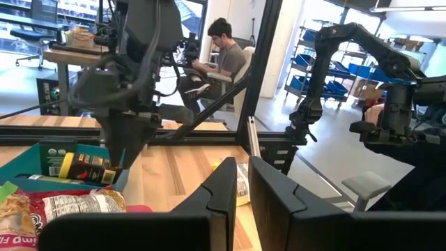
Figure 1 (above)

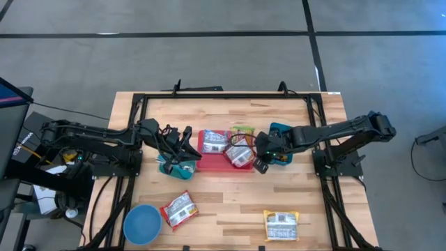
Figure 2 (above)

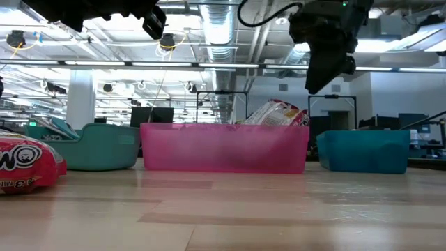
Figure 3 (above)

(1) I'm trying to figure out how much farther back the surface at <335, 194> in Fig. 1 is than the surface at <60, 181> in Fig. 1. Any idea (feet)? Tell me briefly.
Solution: Looks like 6.2 feet.
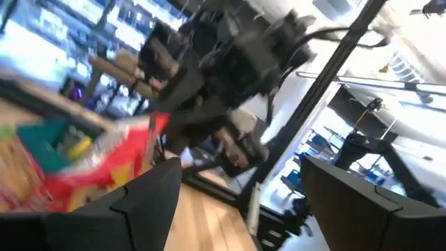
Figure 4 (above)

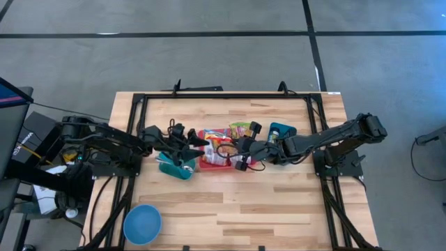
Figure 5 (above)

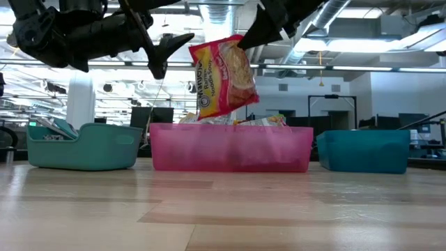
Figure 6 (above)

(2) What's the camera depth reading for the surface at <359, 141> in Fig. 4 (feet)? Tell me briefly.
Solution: The depth is 2.4 feet.
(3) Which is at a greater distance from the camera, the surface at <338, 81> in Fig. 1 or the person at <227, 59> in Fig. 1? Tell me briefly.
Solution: The surface at <338, 81> in Fig. 1.
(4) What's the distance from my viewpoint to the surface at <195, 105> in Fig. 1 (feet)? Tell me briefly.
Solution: 7.7 feet, roughly.
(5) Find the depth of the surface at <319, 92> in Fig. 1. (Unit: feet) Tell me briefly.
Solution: It's about 2.5 feet away.
